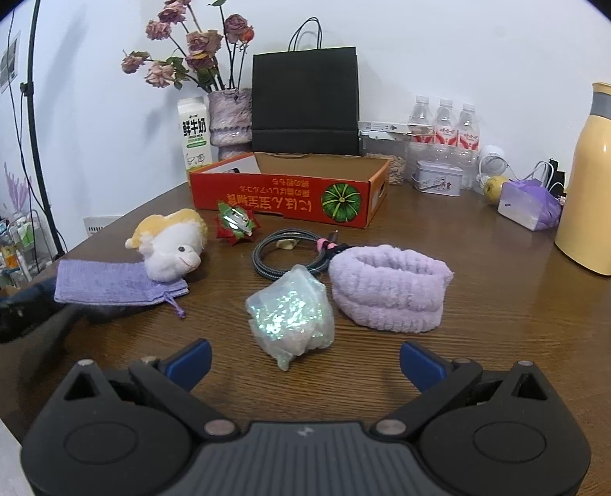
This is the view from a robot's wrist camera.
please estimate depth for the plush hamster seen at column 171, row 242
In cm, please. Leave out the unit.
28.6

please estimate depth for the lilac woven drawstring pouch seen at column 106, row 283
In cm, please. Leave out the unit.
23.9

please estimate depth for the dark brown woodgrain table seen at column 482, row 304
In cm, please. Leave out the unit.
25.3

